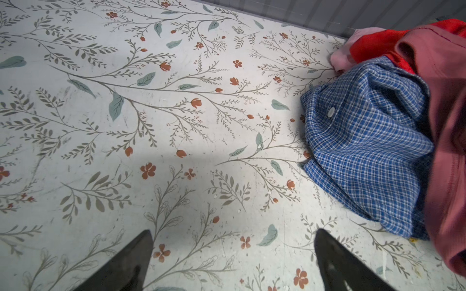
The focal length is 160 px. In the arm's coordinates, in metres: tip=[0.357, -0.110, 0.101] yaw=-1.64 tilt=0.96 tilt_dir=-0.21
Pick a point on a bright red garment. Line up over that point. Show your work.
Bright red garment: at (376, 44)
Spot straight below the gripper: (214, 238)
Offset right in the image ≈ 0.252 m
Offset up in the image ≈ 0.268 m
Image right, in the arm's axes = (cos(yaw), sin(yaw)) = (cos(-1.64), sin(-1.64)) = (-0.069, -0.998)
Image up, in the arm's axes = (-sin(yaw), cos(yaw)) = (0.998, -0.069)
Move = offset right × image right + offset up × image up = 0.252 × (-0.069, -0.998) + 0.268 × (0.998, -0.069) = (0.250, -0.270) m
New position = tip + move = (0.357, -0.110) + (0.250, -0.270) = (0.607, -0.380) m
Length of the move = √(0.250² + (-0.270)²) = 0.368 m
Lined up to begin with (within 0.02 m)? 0.368 ≥ 0.02, so no
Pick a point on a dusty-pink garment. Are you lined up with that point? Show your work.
Dusty-pink garment: at (342, 61)
Spot straight below the gripper: (214, 238)
Offset right in the image ≈ 0.238 m
Offset up in the image ≈ 0.289 m
Image right, in the arm's axes = (cos(yaw), sin(yaw)) = (cos(-1.64), sin(-1.64)) = (-0.069, -0.998)
Image up, in the arm's axes = (-sin(yaw), cos(yaw)) = (0.998, -0.069)
Move = offset right × image right + offset up × image up = 0.238 × (-0.069, -0.998) + 0.289 × (0.998, -0.069) = (0.272, -0.257) m
New position = tip + move = (0.357, -0.110) + (0.272, -0.257) = (0.629, -0.367) m
Length of the move = √(0.272² + (-0.257)²) = 0.374 m
Lined up (within 0.02 m)? 0.374 ≥ 0.02, so no
